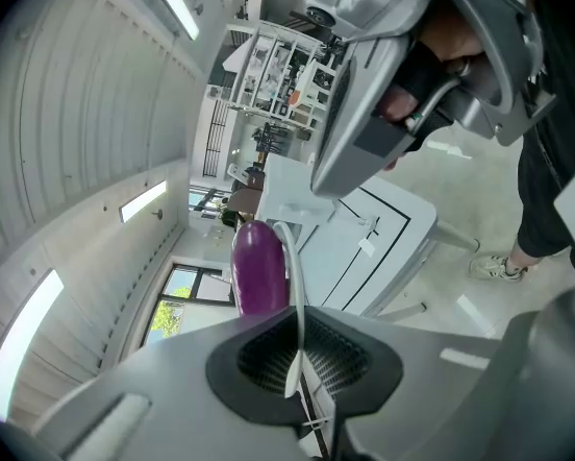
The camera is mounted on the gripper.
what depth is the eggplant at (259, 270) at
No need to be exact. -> I'd say 132 mm.
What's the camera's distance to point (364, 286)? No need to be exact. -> Its depth is about 369 mm.
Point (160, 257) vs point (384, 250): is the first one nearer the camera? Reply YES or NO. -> NO
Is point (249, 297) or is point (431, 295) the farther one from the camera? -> Probably point (431, 295).
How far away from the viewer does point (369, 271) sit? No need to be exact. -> Somewhere near 361 mm.
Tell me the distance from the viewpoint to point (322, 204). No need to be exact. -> About 523 mm.
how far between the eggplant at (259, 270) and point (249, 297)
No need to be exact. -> I'd say 28 mm.
